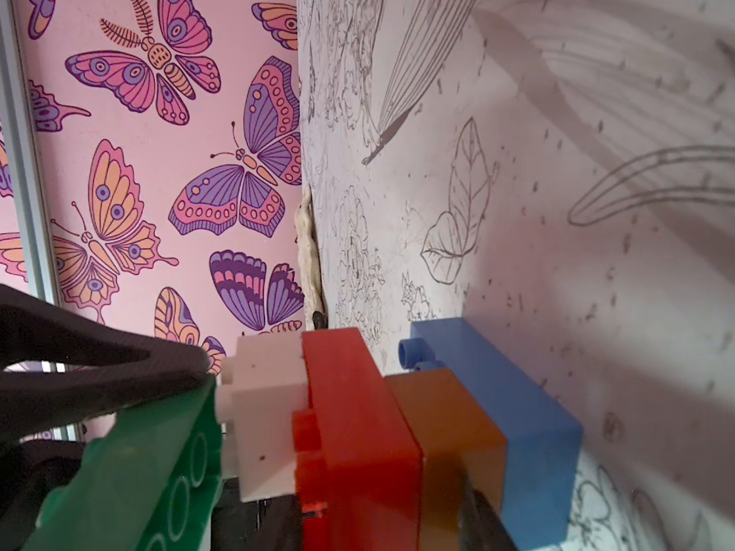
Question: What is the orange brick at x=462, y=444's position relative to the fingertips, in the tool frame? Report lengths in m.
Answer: Right: 0.017 m / up: 0.013 m / forward: 0.007 m

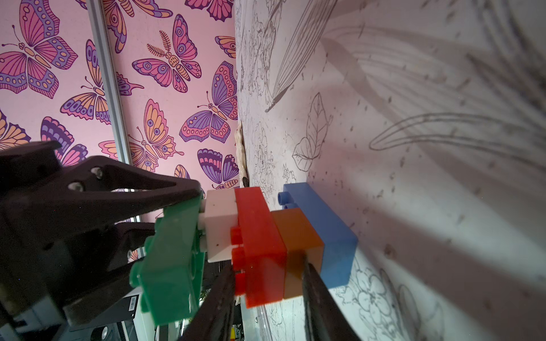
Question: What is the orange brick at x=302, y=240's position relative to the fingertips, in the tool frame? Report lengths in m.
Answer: Right: 0.016 m / up: 0.014 m / forward: 0.008 m

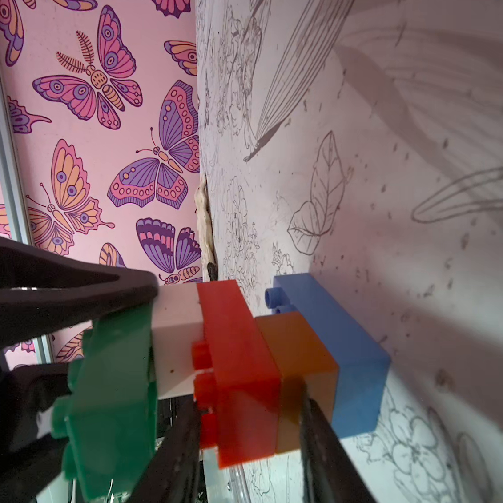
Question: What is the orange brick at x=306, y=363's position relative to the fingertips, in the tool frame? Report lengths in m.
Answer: Right: 0.017 m / up: 0.014 m / forward: 0.008 m

